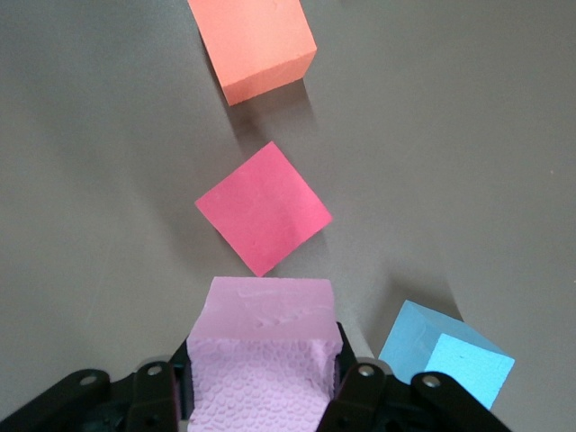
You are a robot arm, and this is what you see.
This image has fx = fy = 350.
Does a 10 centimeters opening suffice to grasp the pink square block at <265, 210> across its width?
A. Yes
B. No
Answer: A. Yes
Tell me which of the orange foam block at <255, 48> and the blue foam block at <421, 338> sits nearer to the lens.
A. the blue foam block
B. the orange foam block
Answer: B. the orange foam block
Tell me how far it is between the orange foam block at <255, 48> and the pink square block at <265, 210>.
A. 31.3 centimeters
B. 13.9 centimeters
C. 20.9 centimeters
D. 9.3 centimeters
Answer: D. 9.3 centimeters
